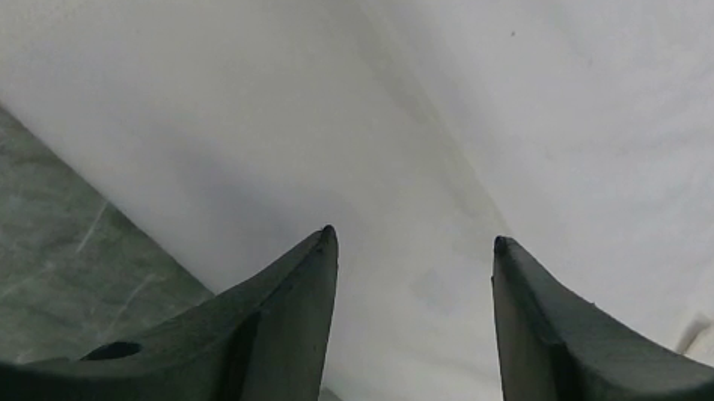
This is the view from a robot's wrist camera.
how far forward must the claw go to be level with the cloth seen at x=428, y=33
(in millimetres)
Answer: 123
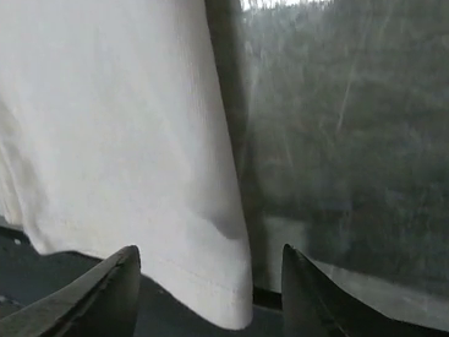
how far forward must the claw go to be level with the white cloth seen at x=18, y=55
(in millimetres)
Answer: 63
